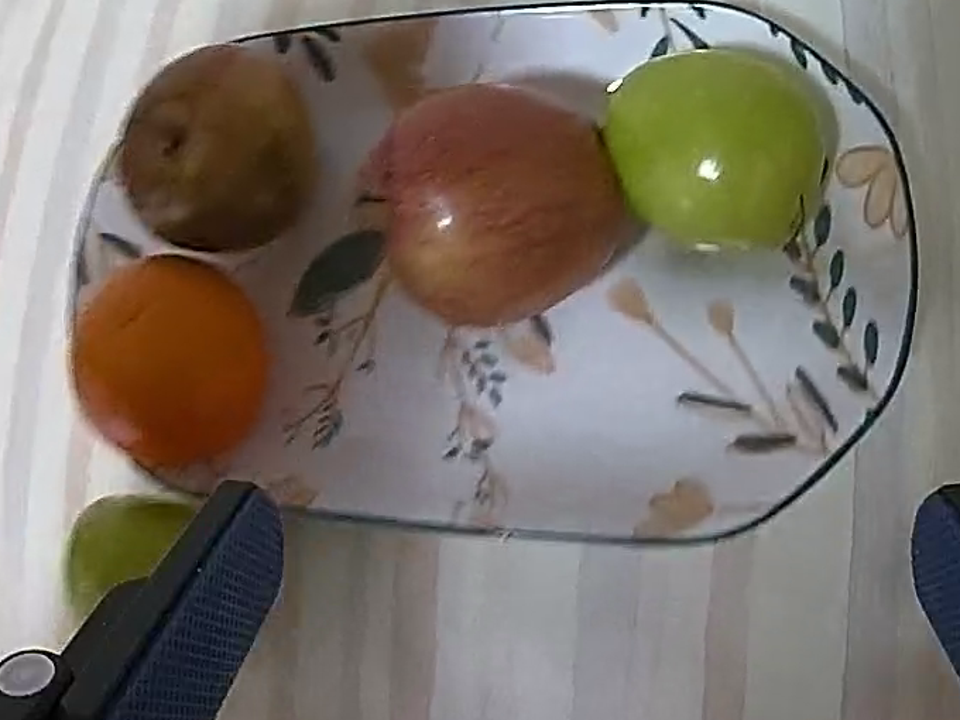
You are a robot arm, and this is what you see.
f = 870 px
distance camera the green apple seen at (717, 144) It's about 0.215 m away.
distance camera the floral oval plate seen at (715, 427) It's about 0.239 m away.
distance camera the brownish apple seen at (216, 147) It's about 0.235 m away.
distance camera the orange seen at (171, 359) It's about 0.226 m away.
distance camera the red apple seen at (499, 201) It's about 0.211 m away.
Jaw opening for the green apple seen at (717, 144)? Maybe 0.061 m.
